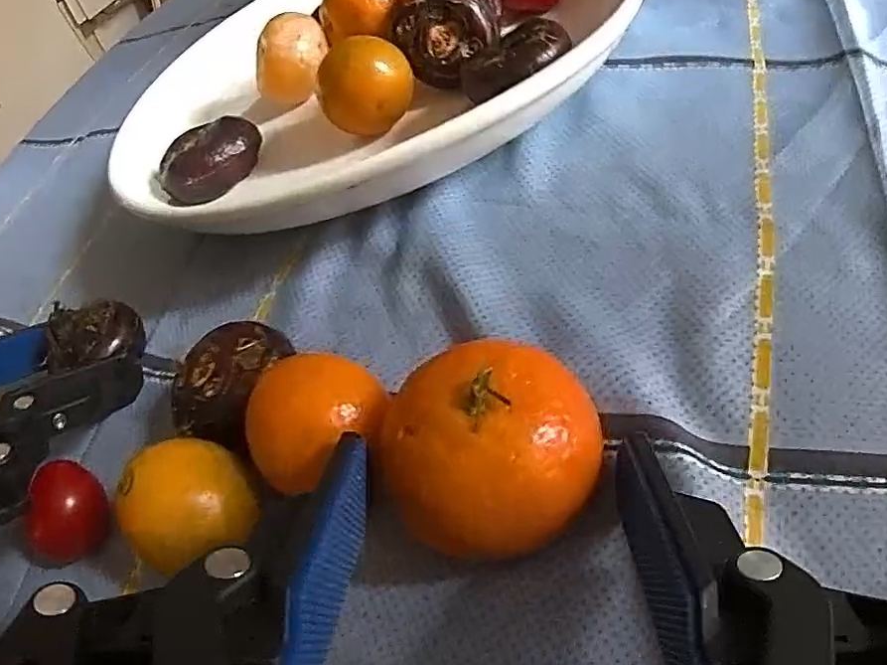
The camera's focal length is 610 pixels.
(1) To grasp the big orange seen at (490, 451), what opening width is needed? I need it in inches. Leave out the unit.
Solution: 1.7
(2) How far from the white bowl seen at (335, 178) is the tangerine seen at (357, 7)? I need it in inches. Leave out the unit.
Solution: 4.9
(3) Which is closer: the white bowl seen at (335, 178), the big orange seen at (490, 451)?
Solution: big orange
